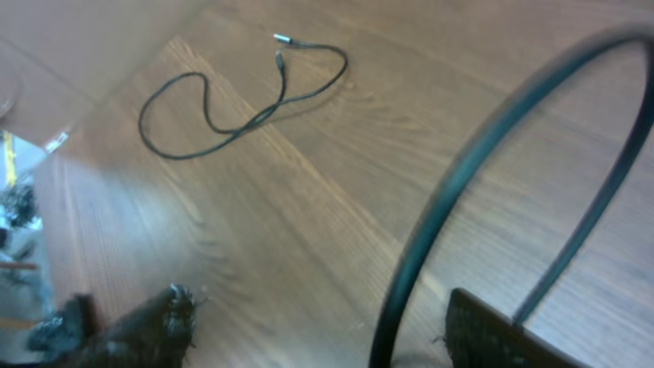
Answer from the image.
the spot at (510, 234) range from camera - 313 mm.
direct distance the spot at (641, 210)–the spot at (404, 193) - 205 mm.
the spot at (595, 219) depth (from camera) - 294 mm.
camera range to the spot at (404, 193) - 371 mm.
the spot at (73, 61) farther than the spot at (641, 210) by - 368 mm.
